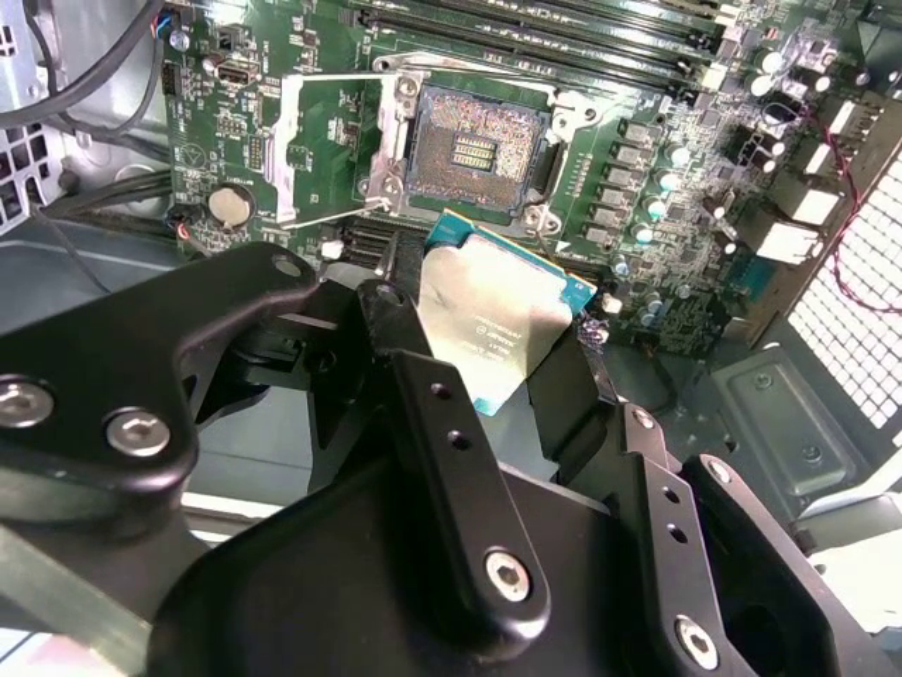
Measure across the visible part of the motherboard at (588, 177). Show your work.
Real size ~ 31.1 cm
Edges: (174, 177), (837, 177)
Apparent size = 837 - 174 = 663 px
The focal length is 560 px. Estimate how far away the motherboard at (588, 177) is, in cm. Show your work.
Distance from the camera = focal length * real size / apparent size = 560 * 31.1 / 663 = 26.3 cm
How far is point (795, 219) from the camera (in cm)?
25.2
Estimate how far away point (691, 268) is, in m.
0.296
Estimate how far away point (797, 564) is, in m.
0.091
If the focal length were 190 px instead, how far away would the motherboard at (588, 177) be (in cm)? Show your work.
Distance from the camera = focal length * real size / apparent size = 190 * 31.1 / 663 = 8.9 cm
